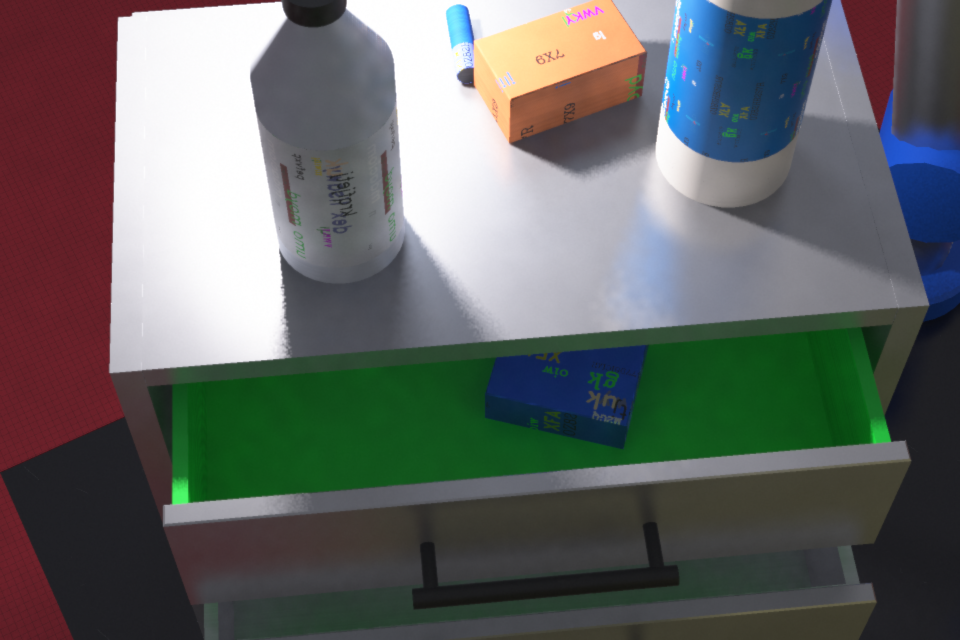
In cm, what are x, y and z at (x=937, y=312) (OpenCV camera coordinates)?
(39.8, -0.7, 146.3)

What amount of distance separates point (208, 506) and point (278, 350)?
3.51 inches

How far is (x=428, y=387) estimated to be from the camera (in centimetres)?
100.0

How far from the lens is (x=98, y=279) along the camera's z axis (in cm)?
242.1

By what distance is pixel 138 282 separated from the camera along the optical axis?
0.899 m

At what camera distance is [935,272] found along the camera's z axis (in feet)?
4.790

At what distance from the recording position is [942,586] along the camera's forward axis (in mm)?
1338

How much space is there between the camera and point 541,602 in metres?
1.053

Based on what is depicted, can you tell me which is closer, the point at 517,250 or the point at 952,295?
the point at 517,250

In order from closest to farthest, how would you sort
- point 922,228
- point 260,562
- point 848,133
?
1. point 260,562
2. point 848,133
3. point 922,228

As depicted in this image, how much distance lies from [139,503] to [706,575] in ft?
1.725

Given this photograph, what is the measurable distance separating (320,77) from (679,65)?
0.645ft

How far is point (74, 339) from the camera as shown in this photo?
2365 millimetres

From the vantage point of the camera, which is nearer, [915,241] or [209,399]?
[209,399]

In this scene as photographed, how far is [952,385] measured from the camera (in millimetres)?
1439

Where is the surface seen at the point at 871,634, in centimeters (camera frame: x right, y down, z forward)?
(30.6, 24.6, 131.6)

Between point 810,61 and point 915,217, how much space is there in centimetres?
55.2
